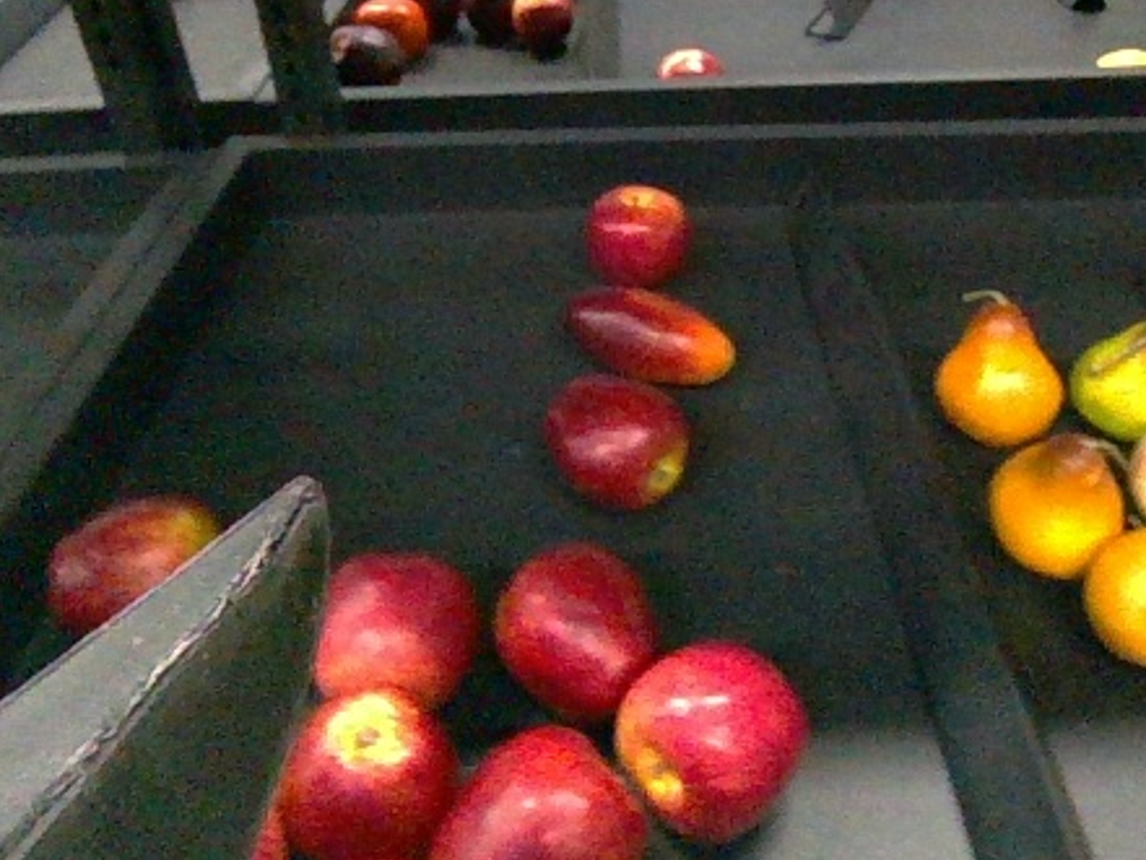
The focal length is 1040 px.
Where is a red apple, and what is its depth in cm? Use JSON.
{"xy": [713, 723], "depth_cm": 45.0}
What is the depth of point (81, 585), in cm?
54.1
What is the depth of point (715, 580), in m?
0.598
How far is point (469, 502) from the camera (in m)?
0.654
